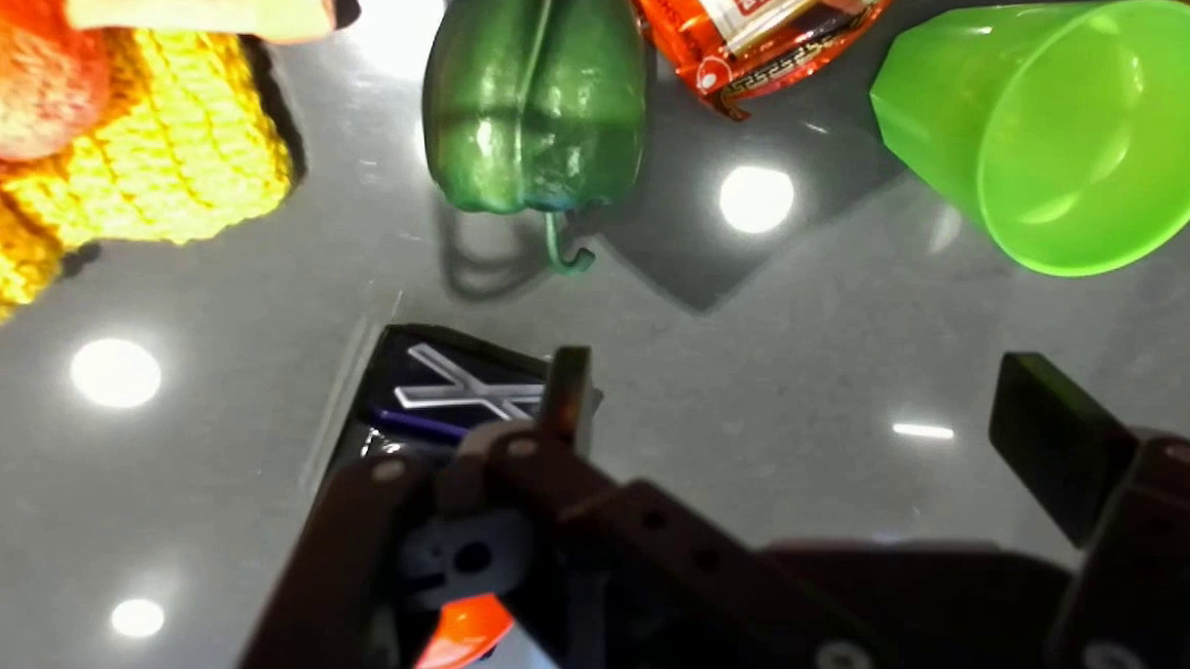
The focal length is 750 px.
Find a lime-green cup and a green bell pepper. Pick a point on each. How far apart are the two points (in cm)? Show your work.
Lime-green cup: at (1056, 107), depth ≈ 28.0 cm
Green bell pepper: at (536, 76), depth ≈ 23.7 cm
Offset in the image plane ≈ 18.6 cm
Depth offset = 28.0 - 23.7 = 4.3 cm
Distance = sqrt(offset in the image plane^2 + depth offset^2) = sqrt(18.6^2 + 4.3^2) = 19.1 cm
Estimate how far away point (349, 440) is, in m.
0.282
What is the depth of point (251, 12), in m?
0.265
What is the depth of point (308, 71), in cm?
29.9
